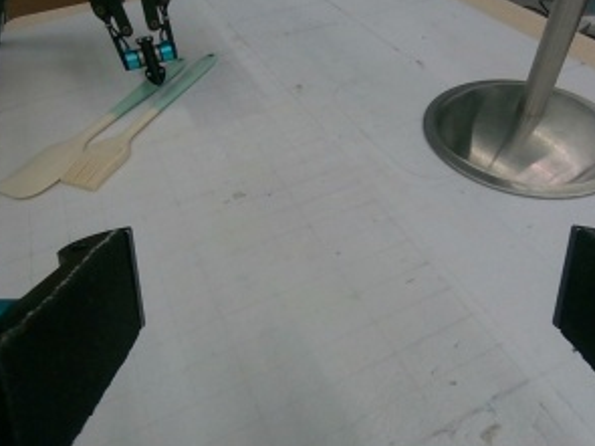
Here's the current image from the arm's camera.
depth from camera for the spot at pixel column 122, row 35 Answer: 355 millimeters
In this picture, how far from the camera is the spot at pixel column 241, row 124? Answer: 360 millimeters
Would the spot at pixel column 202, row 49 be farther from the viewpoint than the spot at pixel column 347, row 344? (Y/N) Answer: Y
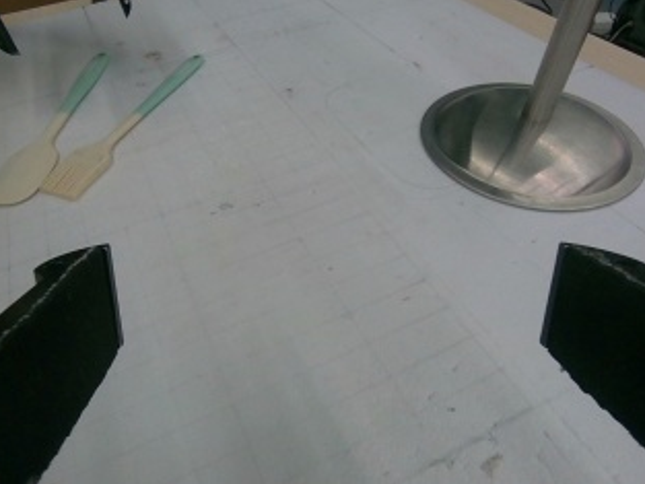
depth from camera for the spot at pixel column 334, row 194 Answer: 295 millimeters
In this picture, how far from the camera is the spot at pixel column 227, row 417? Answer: 198 millimeters
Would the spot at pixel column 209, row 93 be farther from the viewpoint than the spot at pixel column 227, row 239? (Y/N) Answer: Y
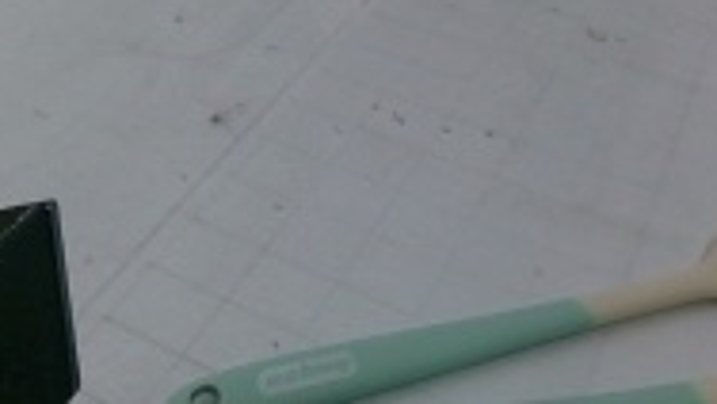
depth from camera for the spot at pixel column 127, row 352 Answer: 210 millimeters
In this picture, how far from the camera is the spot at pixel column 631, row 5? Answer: 327 millimeters
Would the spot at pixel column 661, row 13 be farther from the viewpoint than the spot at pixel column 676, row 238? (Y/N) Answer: Y
